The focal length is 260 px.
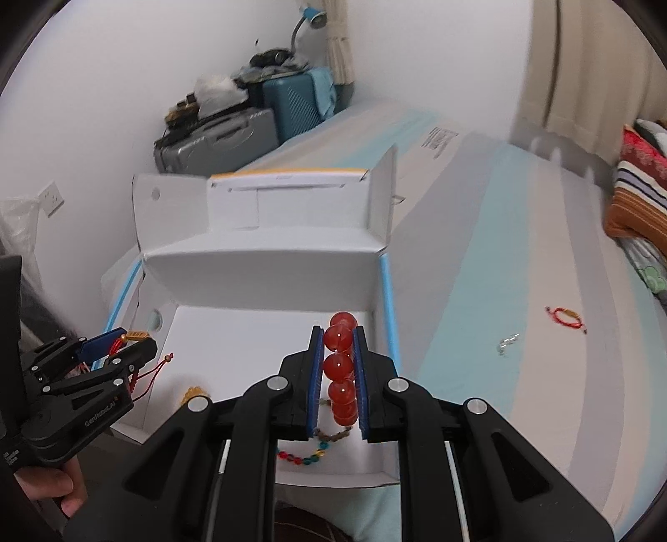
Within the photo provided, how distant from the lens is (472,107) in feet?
2.776

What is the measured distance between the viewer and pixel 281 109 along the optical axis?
83.6cm

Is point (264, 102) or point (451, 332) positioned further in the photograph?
point (264, 102)

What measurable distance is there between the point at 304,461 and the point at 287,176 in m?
0.465

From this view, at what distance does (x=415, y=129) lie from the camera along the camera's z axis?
2.876ft

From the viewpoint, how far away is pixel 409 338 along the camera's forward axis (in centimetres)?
32.9

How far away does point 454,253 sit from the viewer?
17.49 inches

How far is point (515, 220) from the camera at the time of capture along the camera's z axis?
0.528m

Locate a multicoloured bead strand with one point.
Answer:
(302, 457)

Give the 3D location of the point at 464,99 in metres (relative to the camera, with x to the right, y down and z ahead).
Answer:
(0.545, -0.754, 0.838)

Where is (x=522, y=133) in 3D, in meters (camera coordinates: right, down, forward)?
(0.797, -0.603, 0.791)

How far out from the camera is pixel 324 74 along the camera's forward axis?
2.945 ft

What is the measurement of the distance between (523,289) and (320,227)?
15.92 inches

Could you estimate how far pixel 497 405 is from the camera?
25.1 cm

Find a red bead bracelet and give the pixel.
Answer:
(341, 367)

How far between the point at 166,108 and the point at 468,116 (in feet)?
4.083

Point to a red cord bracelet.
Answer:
(565, 319)

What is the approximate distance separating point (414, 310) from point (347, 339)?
0.259 meters

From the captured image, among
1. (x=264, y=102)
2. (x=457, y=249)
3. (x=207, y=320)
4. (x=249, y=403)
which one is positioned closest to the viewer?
(x=249, y=403)

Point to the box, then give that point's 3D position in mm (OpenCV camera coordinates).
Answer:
(267, 259), at (-84, -14, 287)

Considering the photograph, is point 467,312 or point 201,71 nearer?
point 467,312
